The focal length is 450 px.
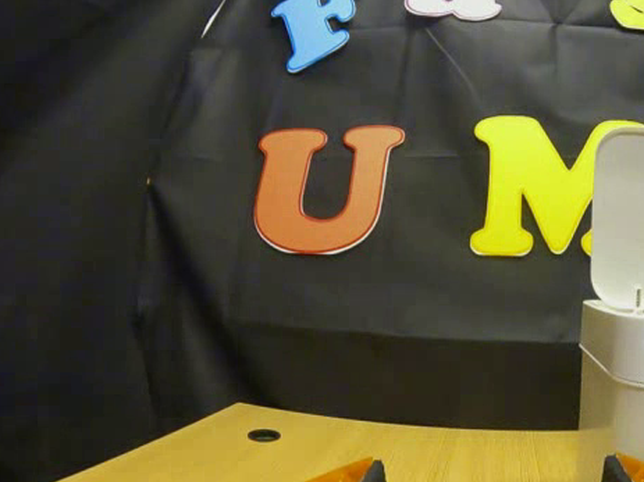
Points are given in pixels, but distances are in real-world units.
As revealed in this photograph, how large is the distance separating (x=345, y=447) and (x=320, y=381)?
222mm

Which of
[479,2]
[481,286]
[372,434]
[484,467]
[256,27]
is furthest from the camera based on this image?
[256,27]

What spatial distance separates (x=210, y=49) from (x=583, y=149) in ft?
2.97

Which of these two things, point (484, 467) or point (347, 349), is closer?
point (484, 467)

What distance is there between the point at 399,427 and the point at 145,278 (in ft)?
2.00

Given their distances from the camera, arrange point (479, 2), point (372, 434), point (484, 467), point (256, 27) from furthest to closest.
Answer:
point (256, 27) → point (479, 2) → point (372, 434) → point (484, 467)

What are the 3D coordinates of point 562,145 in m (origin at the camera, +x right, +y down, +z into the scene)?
(0.420, -0.211, 0.705)

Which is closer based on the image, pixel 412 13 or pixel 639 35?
pixel 639 35

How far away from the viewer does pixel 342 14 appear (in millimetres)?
945

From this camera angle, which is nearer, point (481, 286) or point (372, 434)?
point (372, 434)

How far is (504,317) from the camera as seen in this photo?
68.6 cm

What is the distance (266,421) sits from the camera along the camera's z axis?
680mm

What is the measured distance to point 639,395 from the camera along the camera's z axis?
0.17 m

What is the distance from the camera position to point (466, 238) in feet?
2.44

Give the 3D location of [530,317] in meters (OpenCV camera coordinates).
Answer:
(0.344, 0.146, 0.669)

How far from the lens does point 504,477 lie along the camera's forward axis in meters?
0.44

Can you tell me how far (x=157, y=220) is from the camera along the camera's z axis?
0.91m

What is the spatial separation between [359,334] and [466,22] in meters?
0.76

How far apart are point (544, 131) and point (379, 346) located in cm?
53.9

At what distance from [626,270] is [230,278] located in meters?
0.72

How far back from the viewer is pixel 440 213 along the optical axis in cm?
77.3

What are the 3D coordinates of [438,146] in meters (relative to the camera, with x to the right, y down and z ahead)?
(0.209, -0.205, 0.801)

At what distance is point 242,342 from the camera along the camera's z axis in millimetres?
855
